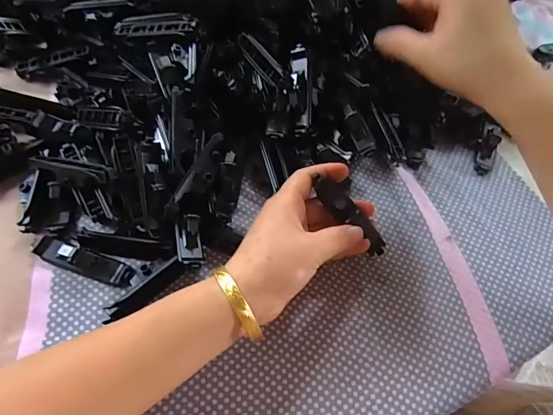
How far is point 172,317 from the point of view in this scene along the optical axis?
21.6 centimetres

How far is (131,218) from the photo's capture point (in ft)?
0.973

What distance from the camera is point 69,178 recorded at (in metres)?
0.307

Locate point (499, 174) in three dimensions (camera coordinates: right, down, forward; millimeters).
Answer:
(222, -33, 352)

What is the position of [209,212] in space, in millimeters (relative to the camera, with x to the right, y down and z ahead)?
(-52, 4, 294)

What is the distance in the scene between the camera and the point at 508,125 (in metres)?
0.237

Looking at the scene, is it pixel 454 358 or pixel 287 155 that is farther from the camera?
pixel 287 155

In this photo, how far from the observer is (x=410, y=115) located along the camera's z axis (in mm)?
360

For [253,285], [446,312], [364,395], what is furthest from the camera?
[446,312]

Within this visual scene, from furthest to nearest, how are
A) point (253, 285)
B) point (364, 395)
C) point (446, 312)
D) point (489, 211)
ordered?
point (489, 211)
point (446, 312)
point (364, 395)
point (253, 285)

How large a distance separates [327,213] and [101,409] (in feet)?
0.620

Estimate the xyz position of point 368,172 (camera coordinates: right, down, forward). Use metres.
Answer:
(0.089, -0.033, 0.350)

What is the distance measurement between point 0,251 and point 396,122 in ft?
1.164

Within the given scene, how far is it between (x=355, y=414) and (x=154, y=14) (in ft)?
1.259

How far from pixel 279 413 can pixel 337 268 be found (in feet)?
0.371

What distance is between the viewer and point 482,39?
229 mm

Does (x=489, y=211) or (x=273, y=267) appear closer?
(x=273, y=267)

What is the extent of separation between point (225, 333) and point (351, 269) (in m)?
0.121

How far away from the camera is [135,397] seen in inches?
8.37

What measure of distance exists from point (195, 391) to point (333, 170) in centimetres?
18.5

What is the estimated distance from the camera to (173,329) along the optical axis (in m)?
0.215

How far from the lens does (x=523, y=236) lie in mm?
314

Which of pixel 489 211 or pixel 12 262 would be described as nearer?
pixel 12 262
